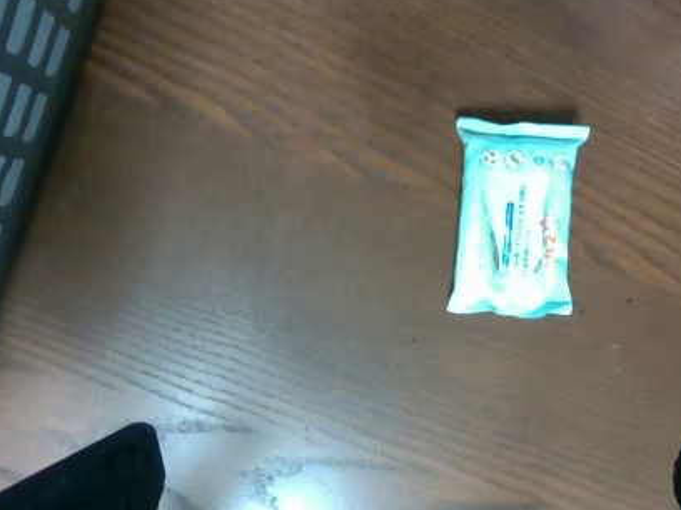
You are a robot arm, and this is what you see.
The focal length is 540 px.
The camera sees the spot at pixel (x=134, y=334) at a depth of 365 millimetres.
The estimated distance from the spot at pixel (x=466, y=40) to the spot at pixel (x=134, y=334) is 293 millimetres.
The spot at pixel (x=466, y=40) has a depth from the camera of 364 millimetres.
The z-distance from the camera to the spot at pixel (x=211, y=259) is 365 millimetres.
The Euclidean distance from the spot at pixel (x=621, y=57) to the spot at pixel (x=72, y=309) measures 410 millimetres.
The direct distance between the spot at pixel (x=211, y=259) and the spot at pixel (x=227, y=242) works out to 15 millimetres.
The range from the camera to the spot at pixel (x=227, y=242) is 365 millimetres.
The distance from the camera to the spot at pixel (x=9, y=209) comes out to 329 millimetres.
